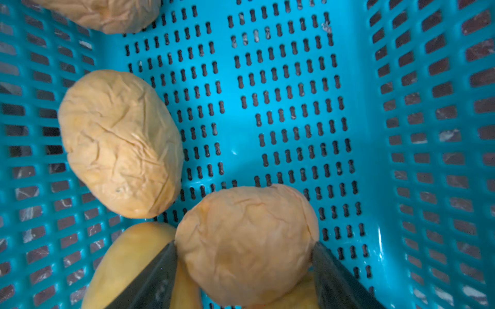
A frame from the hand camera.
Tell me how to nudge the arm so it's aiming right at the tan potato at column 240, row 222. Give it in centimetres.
left: 0.2 cm, up: 1.7 cm
